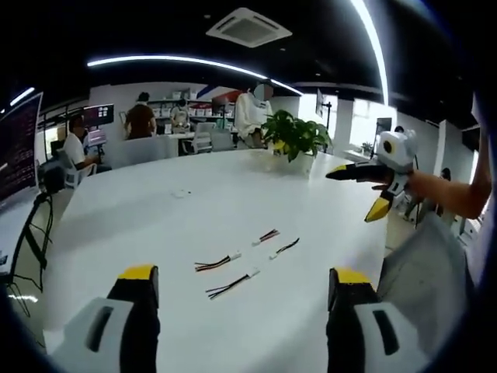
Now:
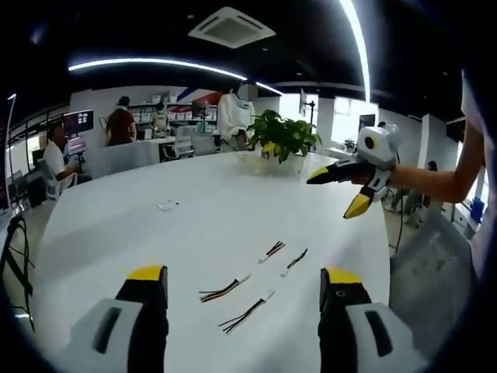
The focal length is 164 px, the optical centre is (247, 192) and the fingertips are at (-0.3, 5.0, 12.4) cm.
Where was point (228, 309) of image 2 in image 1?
[216, 280]
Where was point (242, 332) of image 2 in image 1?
[225, 300]
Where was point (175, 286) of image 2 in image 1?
[173, 260]
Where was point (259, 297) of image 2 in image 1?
[245, 273]
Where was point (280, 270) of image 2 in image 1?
[270, 254]
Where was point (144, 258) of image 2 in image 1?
[151, 237]
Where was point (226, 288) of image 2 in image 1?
[218, 262]
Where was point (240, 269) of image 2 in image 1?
[233, 247]
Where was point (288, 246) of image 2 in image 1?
[282, 235]
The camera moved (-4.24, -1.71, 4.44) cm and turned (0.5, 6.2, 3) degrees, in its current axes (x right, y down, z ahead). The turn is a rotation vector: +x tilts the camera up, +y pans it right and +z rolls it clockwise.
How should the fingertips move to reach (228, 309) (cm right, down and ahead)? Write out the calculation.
In image 1: (216, 280)
Lens distortion: noticeable, but triangulation still works here
With the camera's turn undone = (216, 280) rotated by (-0.5, -6.2, -3) degrees = (202, 286)
Parallax in x = 202 - 228 = -26 px
Pixels from centre = 202 - 247 = -45 px
Depth = (focal length × move right - pixels from centre × move ahead) / parallax = (164 × (-4.24) - (-45) × 4.44) / (-26) = (-695.36 - (-199.8)) / (-26) = -495.56 / (-26) = 19.1 cm
Right of the camera ≈ -2.7 cm
Down from the camera ≈ 16.9 cm
From the fingertips = (right, down, depth) - fingertips = (-2.7, 16.9, 19.1) - (-0.3, 5.0, 12.4) = (-2.4, 11.9, 6.7) cm
Between the fingers? no
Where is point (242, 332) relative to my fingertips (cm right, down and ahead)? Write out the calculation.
In image 1: (225, 300)
Lens distortion: too large to triangulate
Depth by eye ≈ 15.9 cm
Right of the camera ≈ -0.7 cm
Down from the camera ≈ 18.6 cm
From the fingertips = (right, down, depth) - fingertips = (-0.7, 18.6, 15.9) - (-0.3, 5.0, 12.4) = (-0.4, 13.6, 3.5) cm
Between the fingers? no
